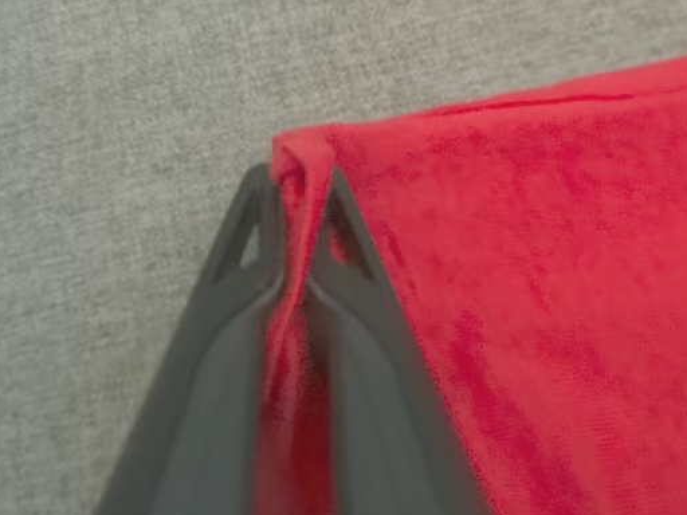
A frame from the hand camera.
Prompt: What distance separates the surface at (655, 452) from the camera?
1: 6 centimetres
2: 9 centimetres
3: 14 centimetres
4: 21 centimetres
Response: 2

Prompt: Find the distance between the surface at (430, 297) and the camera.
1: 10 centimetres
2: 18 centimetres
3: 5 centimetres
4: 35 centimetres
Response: 1

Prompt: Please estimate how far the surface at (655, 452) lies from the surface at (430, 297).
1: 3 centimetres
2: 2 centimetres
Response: 1

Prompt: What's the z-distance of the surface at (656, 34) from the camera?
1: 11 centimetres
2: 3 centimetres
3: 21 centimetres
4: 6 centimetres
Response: 1

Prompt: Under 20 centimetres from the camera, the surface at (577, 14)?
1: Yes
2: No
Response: 1

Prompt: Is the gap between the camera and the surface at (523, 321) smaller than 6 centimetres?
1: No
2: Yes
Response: 1

